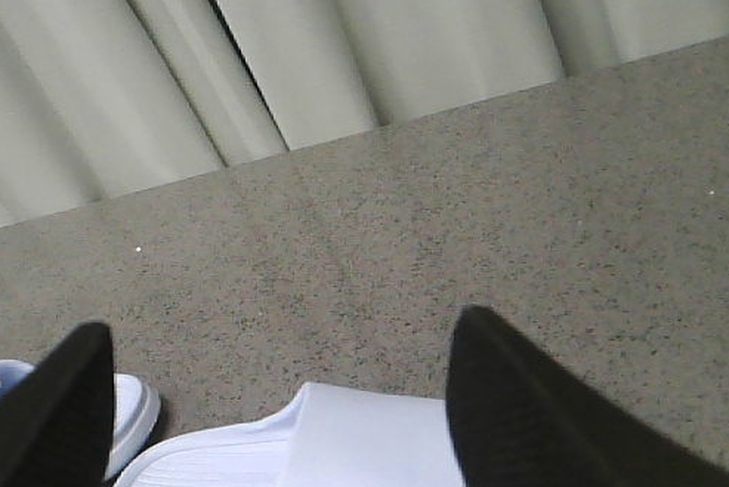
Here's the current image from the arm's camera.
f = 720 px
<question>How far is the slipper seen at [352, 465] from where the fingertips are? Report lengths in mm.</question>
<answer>206 millimeters.</answer>
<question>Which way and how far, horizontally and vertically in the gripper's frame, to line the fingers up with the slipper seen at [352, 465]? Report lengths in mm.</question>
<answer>30 millimeters to the right / 149 millimeters down.</answer>
